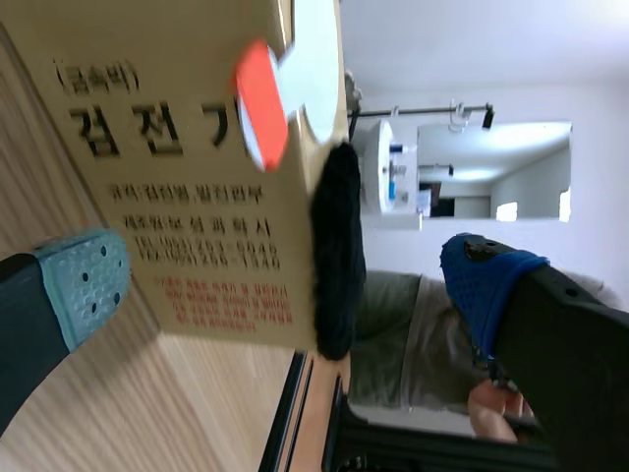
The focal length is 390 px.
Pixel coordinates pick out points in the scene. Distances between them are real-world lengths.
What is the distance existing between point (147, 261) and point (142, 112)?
76mm

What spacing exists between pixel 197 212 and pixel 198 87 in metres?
0.052

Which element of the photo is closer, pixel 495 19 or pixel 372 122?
pixel 495 19

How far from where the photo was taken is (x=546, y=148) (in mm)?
2449

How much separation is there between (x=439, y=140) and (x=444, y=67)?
1.992 feet

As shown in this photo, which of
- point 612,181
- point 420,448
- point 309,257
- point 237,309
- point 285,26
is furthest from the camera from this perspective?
point 612,181

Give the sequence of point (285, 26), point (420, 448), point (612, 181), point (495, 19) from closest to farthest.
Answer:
point (285, 26) → point (420, 448) → point (495, 19) → point (612, 181)

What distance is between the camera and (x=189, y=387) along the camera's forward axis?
0.888 feet

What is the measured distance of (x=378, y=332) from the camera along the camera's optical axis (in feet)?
3.488

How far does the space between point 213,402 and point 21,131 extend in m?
0.236

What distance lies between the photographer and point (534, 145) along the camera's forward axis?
250.9 cm

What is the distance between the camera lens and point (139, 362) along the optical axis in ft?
0.722

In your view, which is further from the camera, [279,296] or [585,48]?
[585,48]

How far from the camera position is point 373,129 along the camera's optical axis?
7.311ft

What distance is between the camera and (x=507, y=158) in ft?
8.962

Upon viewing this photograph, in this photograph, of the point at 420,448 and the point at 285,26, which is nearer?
the point at 285,26

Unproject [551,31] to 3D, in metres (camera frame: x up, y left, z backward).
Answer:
(0.905, -1.038, -1.701)

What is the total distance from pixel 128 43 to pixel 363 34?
1.921 m

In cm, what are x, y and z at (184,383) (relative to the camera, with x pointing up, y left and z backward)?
(-10.4, 9.4, -26.4)

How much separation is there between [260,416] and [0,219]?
12.82 inches

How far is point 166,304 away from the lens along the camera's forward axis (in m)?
0.201

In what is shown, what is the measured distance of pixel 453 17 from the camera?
164.1cm

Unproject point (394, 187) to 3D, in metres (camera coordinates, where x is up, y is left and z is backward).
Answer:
(0.302, -0.484, -2.520)
